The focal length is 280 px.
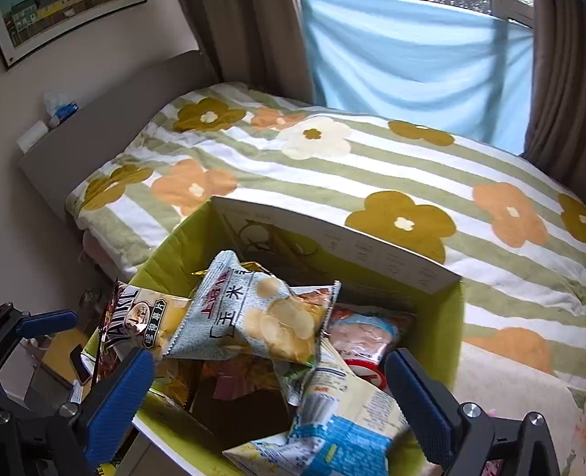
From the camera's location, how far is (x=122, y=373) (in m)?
0.071

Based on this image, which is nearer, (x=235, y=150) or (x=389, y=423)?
(x=389, y=423)

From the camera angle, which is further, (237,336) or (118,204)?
(118,204)

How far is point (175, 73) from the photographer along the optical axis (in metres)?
1.076

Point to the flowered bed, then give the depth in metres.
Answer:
(356,168), 0.815 metres

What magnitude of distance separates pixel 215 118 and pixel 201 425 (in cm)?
110.6

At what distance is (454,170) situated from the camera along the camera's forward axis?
0.764m

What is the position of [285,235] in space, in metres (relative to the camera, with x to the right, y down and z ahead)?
(-0.009, -0.003, 0.316)

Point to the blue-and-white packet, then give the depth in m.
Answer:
(338, 450), 0.117 m

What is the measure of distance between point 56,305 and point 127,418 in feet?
4.176

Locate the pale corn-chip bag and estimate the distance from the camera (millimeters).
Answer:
(254, 312), 177 millimeters

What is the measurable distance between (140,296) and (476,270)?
2.176 feet

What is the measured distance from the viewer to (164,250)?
0.910 ft

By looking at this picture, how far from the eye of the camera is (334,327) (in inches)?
9.28

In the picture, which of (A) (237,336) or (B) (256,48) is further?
(B) (256,48)

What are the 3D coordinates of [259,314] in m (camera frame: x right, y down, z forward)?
(-0.022, 0.051, 0.177)

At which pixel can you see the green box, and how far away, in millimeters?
(437, 325), 225 millimeters

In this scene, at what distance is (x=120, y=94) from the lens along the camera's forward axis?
2.890ft

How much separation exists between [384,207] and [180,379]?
25.25 inches

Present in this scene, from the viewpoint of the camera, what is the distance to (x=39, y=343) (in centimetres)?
69.7

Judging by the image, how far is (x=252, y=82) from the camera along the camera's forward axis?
1.329 meters
